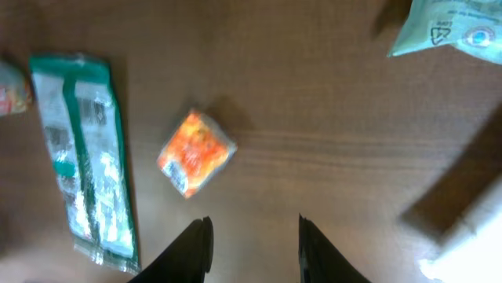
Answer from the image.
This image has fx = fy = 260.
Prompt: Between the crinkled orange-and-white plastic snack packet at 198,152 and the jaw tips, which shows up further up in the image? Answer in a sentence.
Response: The crinkled orange-and-white plastic snack packet at 198,152 is further up in the image.

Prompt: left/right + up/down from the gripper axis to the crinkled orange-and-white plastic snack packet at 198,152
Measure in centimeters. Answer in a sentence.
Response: Move the gripper 4.9 cm to the left and 3.9 cm down.

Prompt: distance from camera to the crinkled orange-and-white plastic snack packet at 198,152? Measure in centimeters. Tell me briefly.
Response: Its depth is about 24.1 cm.

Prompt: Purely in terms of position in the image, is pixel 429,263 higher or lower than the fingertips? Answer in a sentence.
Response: In the image, pixel 429,263 appears lower than the fingertips.

